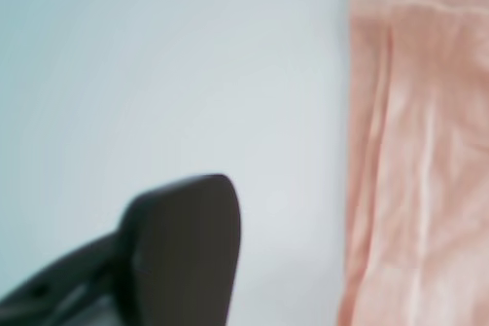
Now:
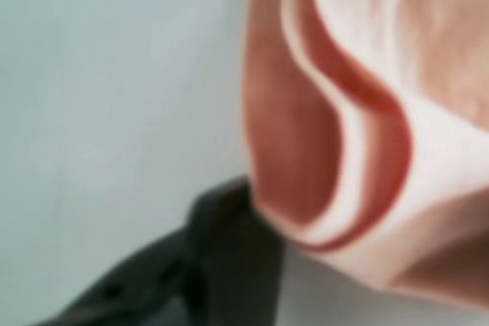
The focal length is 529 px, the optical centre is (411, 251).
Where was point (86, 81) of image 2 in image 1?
[259, 229]
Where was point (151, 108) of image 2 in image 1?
[295, 241]
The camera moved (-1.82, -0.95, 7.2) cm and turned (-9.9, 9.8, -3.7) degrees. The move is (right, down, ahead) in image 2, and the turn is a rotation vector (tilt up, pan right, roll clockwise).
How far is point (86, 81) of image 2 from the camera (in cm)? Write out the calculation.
In image 1: (259, 229)
Lens distortion: small
Without the rotation = (259, 229) rotated by (9.9, -9.8, 3.7) degrees = (154, 117)
Shift in x = 154 - 86 = 68 px
Pixels from centre = 154 - 411 = -257 px
Depth = (focal length · move right - pixels from centre · move ahead) / shift = (529 · (-1.82) - (-257) · 7.2) / 68 = (-962.78 - (-1850.4)) / 68 = 887.62 / 68 = 13.1 cm
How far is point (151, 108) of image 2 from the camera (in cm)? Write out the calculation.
In image 1: (295, 241)
Lens distortion: small
Without the rotation = (295, 241) rotated by (9.9, -9.8, 3.7) degrees = (196, 134)
Shift in x = 196 - 151 = 45 px
Pixels from centre = 196 - 411 = -215 px
Depth = (focal length · move right - pixels from centre · move ahead) / shift = (529 · (-1.82) - (-215) · 7.2) / 45 = (-962.78 - (-1548)) / 45 = 585.22 / 45 = 13.0 cm
